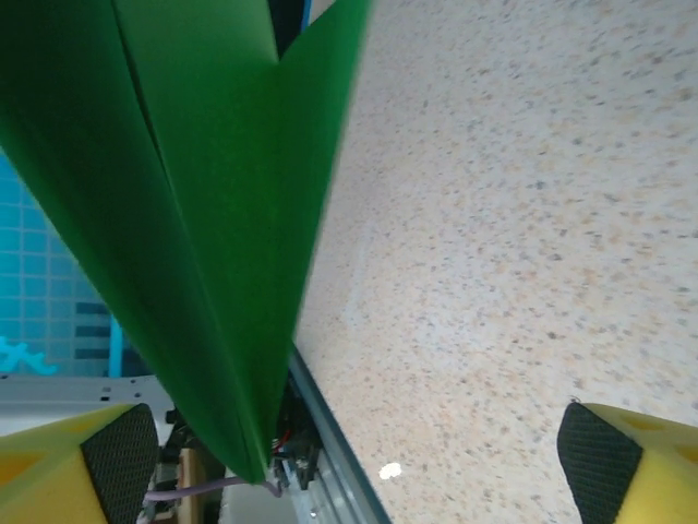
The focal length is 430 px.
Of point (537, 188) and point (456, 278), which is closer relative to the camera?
point (537, 188)

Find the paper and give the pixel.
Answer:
(196, 218)

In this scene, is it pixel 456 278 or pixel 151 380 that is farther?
pixel 151 380

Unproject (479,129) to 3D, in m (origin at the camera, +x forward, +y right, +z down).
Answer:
(0.260, 0.079, -0.084)

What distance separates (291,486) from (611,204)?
49.0 cm

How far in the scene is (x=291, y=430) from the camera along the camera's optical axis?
513 mm

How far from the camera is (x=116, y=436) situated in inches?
3.15

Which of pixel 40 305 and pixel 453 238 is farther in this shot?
pixel 40 305

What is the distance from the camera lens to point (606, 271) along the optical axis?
17.8 cm

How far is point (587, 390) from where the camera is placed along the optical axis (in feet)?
0.597

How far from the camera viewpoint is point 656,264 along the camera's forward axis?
6.31 inches

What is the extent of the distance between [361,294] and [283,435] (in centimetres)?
23.8

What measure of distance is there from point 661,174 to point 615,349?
7.1 cm

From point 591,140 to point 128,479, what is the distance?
0.688 feet

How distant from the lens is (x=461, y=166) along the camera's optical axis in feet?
0.894

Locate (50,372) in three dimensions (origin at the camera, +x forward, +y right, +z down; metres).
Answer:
(0.736, -0.522, 0.185)

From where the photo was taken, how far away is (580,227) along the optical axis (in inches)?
7.52

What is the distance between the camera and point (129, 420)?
0.278ft
